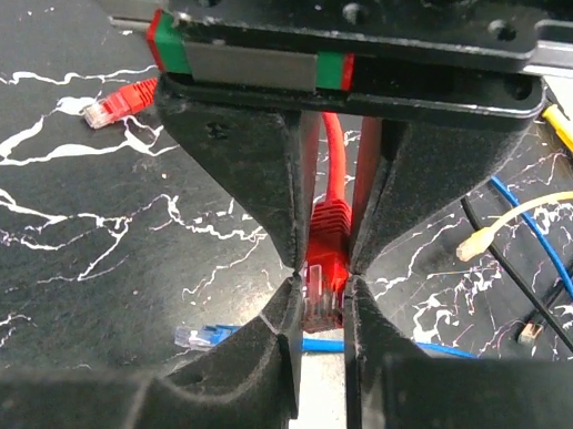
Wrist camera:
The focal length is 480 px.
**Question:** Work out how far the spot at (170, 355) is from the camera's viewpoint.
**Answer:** 248mm

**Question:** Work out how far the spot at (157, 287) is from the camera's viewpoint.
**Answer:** 259mm

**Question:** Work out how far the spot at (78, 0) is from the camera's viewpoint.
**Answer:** 308mm

